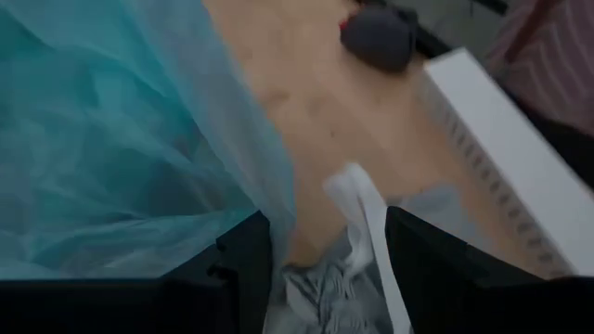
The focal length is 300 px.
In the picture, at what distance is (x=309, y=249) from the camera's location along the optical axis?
31.9 centimetres

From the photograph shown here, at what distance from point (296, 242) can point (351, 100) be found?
190mm

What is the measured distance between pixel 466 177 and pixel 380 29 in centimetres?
19.7

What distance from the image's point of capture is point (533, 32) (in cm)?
83.7

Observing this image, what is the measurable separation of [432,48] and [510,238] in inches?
9.32

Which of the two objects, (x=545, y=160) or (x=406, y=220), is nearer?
(x=406, y=220)

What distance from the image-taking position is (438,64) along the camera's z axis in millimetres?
326

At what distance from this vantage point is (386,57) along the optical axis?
0.36 m

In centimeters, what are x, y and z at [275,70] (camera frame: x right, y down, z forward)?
(-3.5, -13.9, 42.6)

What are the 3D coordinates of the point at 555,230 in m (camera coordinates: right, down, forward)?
(0.211, 0.051, 0.245)

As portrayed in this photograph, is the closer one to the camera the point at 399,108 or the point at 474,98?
the point at 474,98

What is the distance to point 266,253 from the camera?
0.296 ft

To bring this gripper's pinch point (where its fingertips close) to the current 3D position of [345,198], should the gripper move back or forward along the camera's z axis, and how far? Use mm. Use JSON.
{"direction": "forward", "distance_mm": 94}

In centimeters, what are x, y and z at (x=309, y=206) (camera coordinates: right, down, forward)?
(1.1, 4.3, 33.8)

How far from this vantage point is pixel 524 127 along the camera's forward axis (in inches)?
11.07

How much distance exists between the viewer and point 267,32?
45.9cm

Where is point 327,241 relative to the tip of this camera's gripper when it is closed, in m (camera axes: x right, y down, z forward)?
(0.019, 0.059, 0.210)

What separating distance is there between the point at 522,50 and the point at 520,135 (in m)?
0.83

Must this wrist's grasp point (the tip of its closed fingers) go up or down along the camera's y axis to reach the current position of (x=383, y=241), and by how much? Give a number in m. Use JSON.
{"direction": "down", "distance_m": 0.026}

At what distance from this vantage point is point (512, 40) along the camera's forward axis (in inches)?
34.67

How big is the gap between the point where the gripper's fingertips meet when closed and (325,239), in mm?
219

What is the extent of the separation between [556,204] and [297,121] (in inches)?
10.77

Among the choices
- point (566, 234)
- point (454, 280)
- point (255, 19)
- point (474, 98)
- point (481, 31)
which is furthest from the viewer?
point (481, 31)

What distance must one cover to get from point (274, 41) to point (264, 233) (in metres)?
0.42

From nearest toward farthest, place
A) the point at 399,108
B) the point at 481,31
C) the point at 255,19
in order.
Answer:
the point at 399,108, the point at 255,19, the point at 481,31

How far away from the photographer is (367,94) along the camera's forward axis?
15.14 inches

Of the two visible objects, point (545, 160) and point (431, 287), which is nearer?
point (431, 287)
